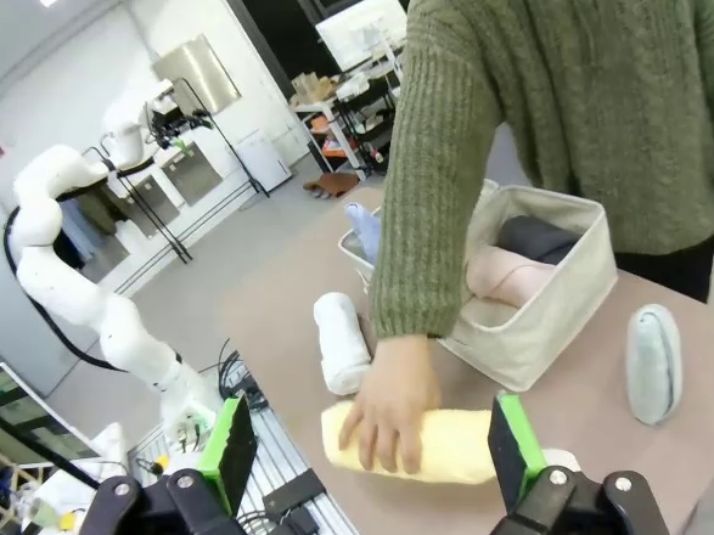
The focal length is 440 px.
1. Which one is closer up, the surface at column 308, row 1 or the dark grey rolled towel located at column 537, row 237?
The dark grey rolled towel located at column 537, row 237
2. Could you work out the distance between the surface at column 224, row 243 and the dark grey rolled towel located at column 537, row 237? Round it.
12 ft
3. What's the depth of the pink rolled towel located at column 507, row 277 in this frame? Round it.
2 ft
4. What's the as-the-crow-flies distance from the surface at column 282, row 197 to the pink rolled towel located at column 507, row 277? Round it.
12 ft
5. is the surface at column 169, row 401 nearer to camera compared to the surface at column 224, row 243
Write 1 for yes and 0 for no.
1
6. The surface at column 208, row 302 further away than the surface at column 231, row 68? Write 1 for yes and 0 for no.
0
